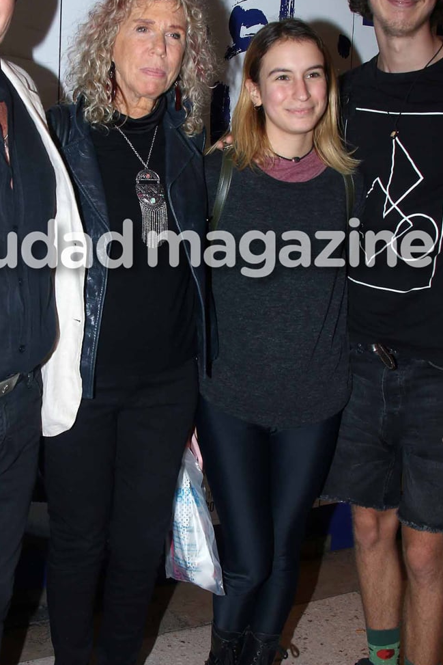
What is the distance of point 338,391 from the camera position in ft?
6.98

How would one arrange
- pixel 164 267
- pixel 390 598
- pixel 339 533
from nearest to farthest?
pixel 164 267
pixel 390 598
pixel 339 533

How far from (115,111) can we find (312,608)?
1884mm

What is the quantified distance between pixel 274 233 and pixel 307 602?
1571 mm

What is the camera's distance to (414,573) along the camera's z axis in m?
2.20

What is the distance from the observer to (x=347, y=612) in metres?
2.98

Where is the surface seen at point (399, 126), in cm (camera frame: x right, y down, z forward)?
(44, -51, 213)

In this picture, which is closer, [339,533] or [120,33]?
[120,33]

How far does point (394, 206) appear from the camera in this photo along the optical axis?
83.7 inches

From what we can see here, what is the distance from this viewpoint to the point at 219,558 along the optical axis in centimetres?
230

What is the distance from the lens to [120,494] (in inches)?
80.7

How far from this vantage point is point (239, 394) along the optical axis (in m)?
2.06

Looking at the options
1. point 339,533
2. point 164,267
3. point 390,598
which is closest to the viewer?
point 164,267

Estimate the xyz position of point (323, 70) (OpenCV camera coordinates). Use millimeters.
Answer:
(246, -633, 2077)

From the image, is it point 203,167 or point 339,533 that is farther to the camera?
point 339,533

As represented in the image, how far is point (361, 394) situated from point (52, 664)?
4.17ft

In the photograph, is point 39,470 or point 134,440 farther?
point 39,470

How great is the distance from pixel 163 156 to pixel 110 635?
1203 mm

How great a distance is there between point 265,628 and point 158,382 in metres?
0.75

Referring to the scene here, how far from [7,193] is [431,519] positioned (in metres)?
1.28

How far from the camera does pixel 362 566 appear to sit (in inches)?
93.4

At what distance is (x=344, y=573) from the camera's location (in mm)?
3284

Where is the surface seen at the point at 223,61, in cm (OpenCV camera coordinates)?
(1, -93, 292)
